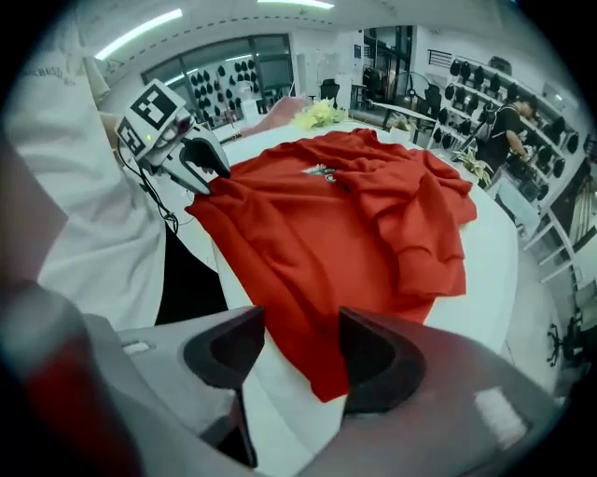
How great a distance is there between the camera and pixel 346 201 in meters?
0.187

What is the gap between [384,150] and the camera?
0.847 feet

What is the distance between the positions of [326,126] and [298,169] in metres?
0.330

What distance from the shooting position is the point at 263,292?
132 mm

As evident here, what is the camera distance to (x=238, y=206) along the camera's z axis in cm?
18.8

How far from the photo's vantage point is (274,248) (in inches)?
6.01

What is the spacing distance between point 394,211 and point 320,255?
0.110 metres

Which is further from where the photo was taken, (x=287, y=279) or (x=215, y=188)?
(x=215, y=188)

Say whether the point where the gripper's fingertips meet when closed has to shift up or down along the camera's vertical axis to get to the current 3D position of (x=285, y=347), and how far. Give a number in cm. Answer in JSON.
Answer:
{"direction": "down", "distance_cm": 4.5}

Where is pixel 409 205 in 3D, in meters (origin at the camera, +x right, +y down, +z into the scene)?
(0.143, -0.043, 0.152)

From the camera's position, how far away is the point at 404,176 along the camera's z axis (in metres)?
0.171

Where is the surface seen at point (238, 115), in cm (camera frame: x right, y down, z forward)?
(-153.3, -320.1, 277.8)

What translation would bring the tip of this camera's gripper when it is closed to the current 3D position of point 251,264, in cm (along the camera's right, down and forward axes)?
(-4.3, -2.6, 3.9)

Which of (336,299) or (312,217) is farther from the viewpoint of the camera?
(312,217)

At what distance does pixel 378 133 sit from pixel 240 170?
0.454m

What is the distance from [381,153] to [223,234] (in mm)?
337

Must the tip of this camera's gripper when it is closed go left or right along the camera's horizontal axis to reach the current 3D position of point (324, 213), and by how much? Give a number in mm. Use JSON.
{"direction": "right", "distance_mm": 42}

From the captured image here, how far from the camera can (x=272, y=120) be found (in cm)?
115.6

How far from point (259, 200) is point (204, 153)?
0.155m

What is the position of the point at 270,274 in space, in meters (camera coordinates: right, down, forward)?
(-0.027, 0.036, 0.139)

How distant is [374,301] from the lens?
0.415 ft

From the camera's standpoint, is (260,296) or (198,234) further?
(198,234)

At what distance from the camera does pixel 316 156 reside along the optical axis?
0.805 ft

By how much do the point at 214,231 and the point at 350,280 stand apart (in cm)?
18.0

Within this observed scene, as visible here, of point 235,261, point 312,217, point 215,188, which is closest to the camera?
point 235,261

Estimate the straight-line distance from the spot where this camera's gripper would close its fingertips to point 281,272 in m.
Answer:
0.039

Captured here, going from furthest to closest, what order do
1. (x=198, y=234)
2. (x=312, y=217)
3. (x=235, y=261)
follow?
(x=198, y=234)
(x=312, y=217)
(x=235, y=261)
